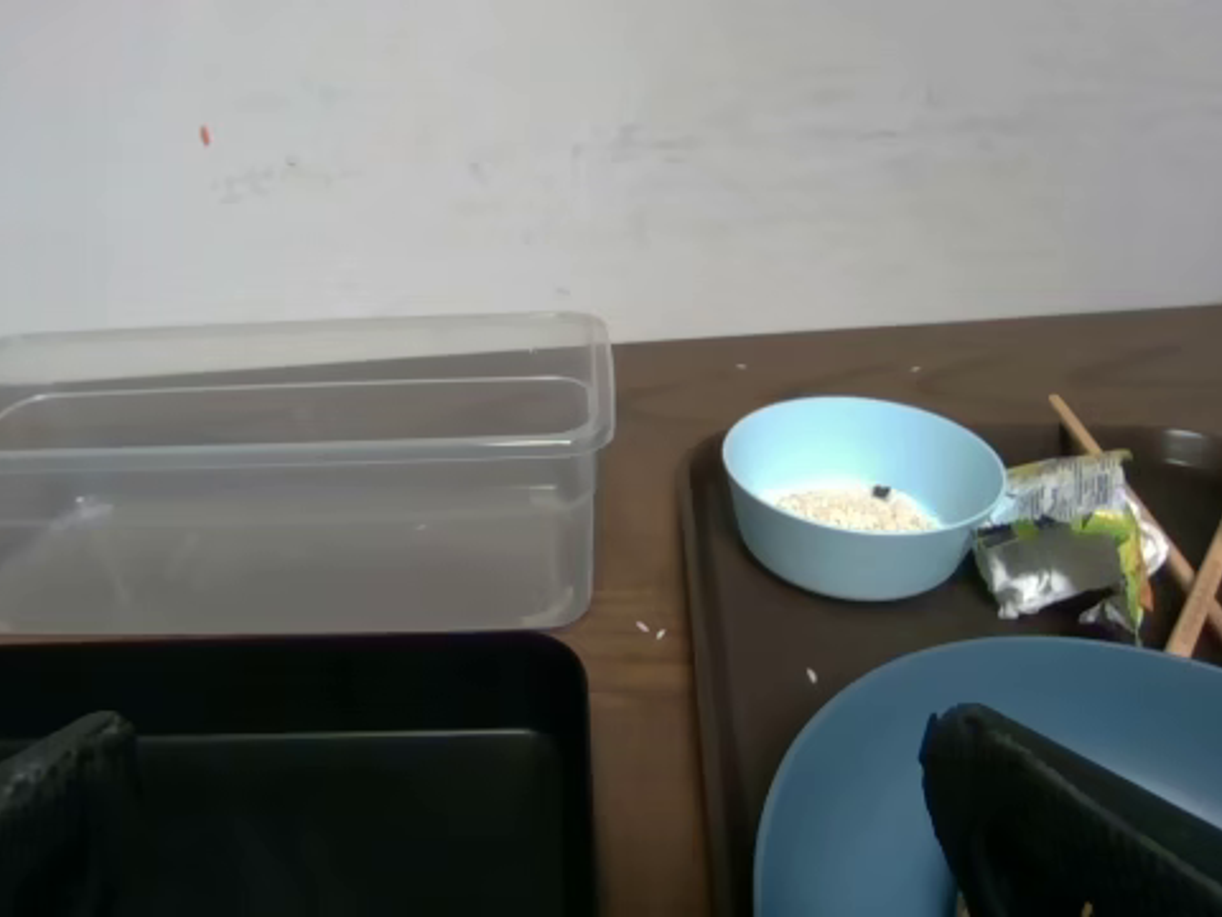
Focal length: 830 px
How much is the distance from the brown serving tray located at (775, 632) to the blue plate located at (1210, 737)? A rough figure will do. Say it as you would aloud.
six inches
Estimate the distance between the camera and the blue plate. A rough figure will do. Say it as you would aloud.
ten inches
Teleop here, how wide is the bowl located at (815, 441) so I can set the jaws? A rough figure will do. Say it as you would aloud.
four inches
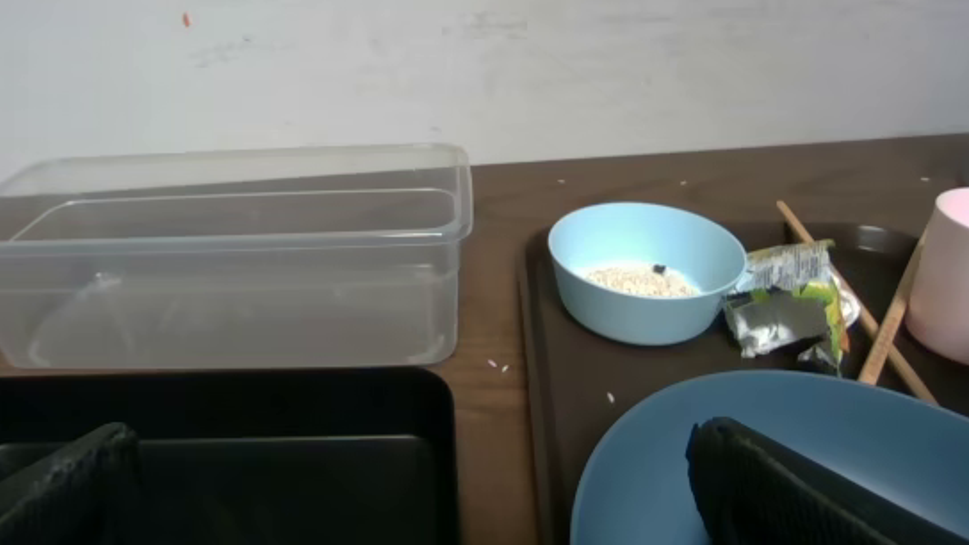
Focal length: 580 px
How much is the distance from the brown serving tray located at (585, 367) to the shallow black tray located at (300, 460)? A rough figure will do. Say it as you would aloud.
seven inches
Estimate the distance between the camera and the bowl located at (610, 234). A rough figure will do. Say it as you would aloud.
sixteen inches
